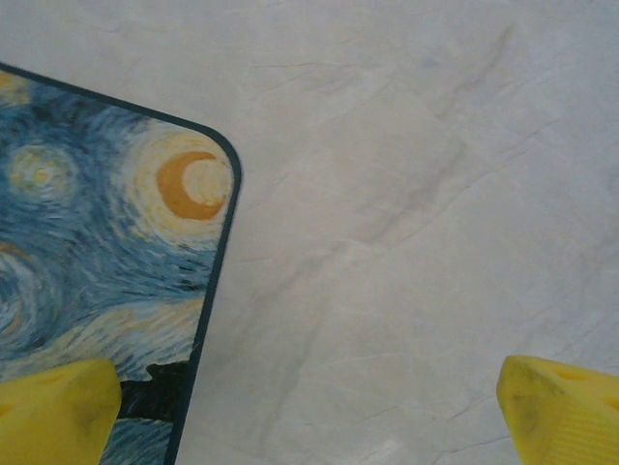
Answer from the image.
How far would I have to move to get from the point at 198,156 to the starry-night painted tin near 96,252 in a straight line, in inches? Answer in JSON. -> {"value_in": 2.5}
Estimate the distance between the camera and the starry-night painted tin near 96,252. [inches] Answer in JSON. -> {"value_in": 6.4}
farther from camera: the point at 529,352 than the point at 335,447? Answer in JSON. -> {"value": true}
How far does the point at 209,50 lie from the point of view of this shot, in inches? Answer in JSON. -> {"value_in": 7.5}
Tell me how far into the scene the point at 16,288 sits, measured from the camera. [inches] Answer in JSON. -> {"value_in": 6.0}
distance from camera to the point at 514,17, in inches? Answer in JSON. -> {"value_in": 9.9}
